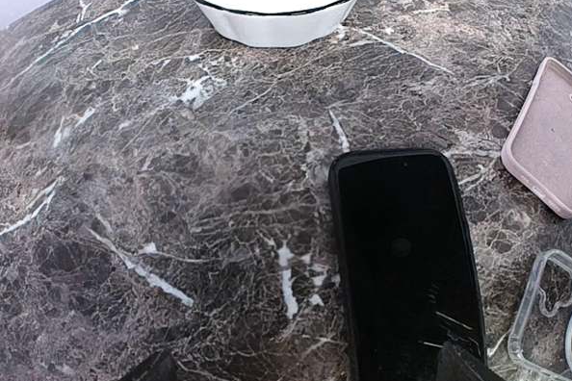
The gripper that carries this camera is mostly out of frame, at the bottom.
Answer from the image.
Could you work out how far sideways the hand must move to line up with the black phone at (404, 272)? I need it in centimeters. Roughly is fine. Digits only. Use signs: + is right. 5
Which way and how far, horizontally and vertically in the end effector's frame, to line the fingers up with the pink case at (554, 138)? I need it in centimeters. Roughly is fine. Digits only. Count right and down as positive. 20, -5
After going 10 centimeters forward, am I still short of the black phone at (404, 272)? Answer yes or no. no
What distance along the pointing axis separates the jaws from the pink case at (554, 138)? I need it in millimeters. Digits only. 143
